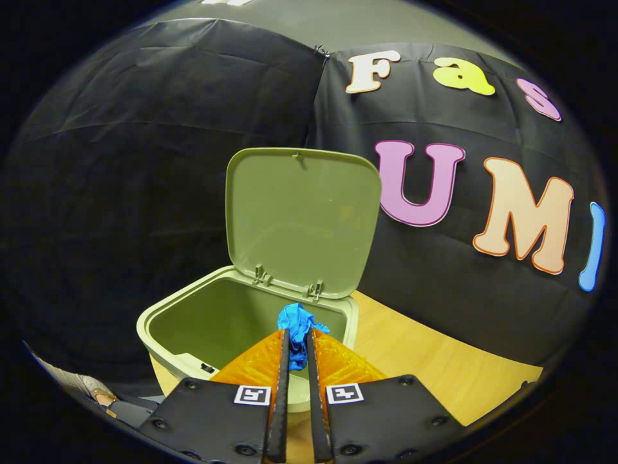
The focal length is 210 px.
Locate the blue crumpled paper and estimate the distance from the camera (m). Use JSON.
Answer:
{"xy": [296, 320], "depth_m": 0.142}

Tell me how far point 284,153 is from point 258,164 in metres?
0.037

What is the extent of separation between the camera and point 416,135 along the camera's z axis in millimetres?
544

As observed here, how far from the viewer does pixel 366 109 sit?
663 mm

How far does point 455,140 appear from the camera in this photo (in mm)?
449

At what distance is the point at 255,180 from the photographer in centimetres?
23.9

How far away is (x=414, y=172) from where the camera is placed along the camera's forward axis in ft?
1.888

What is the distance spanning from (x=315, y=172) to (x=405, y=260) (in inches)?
21.59

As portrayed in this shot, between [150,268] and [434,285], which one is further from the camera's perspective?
[150,268]

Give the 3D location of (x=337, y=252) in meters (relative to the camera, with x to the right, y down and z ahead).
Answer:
(0.034, 0.027, 0.238)

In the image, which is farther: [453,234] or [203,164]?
[203,164]

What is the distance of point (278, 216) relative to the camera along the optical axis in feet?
0.813

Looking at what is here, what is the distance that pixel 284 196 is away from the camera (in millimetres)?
236

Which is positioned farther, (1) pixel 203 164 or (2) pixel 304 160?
(1) pixel 203 164

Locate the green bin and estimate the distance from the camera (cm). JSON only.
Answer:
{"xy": [188, 323], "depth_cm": 20.9}

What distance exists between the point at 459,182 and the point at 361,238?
19.35 inches

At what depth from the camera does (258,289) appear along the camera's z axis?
0.283 meters

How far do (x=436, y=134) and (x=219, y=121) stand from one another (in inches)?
31.26

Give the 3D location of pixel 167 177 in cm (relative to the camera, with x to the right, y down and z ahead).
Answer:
(-52.8, -24.0, 61.5)
